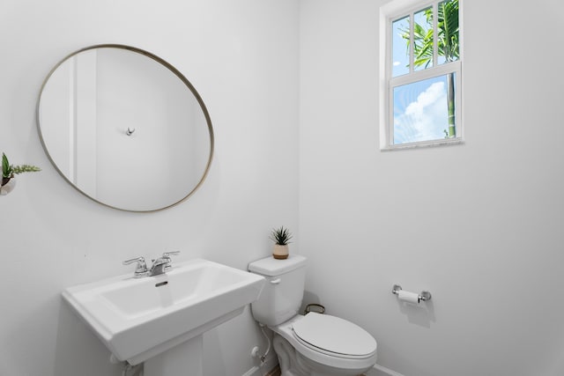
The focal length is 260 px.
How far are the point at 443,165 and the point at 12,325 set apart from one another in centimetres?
195

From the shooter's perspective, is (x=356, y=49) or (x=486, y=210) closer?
(x=486, y=210)

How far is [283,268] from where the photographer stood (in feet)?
5.10

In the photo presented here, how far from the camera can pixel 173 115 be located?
4.28ft

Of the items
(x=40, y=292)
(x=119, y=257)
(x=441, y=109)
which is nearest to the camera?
(x=40, y=292)

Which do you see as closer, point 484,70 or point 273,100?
point 484,70

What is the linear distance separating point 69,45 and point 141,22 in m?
0.33

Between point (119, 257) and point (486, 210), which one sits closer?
point (119, 257)

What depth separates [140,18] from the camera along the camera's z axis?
118 cm

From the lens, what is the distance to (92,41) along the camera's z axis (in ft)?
3.43

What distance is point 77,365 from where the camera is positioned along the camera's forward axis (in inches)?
38.5

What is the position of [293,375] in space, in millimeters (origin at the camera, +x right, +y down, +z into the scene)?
(66, 1123, 1571)

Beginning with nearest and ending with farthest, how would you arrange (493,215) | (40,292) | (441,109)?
(40,292) → (493,215) → (441,109)

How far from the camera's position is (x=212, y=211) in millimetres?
1449

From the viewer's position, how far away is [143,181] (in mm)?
1190

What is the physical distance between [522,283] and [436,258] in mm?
358

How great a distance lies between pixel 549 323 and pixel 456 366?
495mm

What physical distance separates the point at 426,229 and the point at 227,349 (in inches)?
52.2

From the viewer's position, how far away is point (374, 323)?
169 centimetres

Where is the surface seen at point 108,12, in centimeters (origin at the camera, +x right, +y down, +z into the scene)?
(-71, -72, 108)

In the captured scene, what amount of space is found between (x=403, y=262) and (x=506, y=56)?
1189 mm

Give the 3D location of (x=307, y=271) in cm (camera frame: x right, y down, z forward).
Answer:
(19, 65, 203)

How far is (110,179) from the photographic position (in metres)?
1.09
